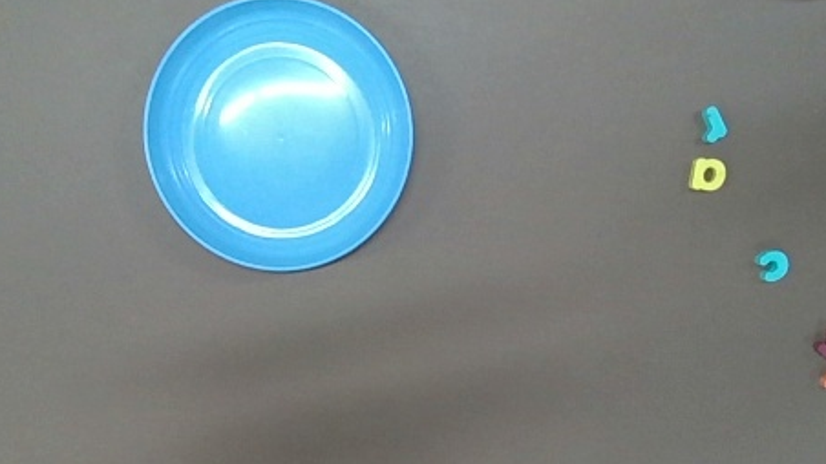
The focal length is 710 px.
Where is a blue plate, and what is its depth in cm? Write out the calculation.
Pixel: (278, 132)
Endpoints: (145, 132), (412, 132)
Span in the image = 412 − 145 = 267 px
True span ≈ 19.8 cm
Distance from the camera = focal length × true span ÷ span in the image = 710 × 19.8 ÷ 267 = 52.7 cm
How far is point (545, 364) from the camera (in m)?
0.582
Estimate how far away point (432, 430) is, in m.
0.593
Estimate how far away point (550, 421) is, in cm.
59.2
